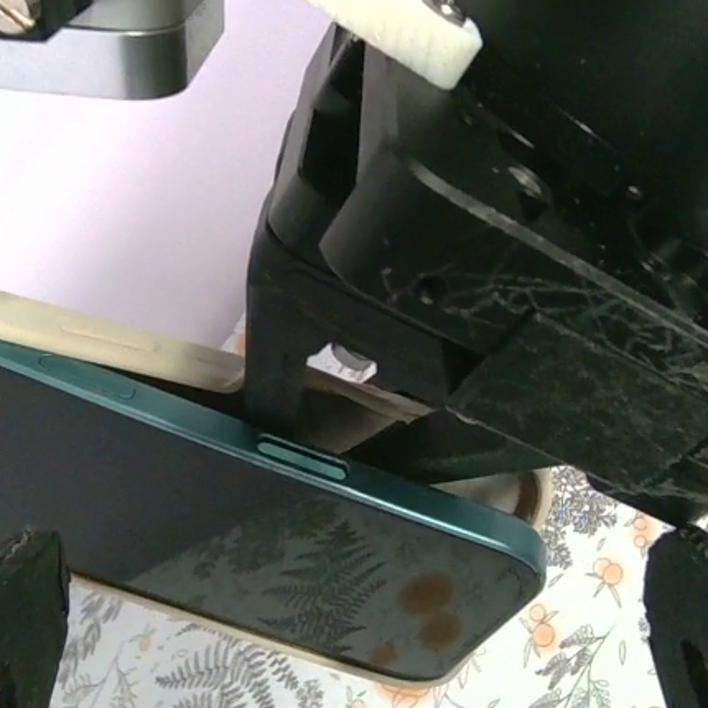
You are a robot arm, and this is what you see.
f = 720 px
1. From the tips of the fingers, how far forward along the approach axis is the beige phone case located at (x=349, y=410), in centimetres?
4.2 centimetres.
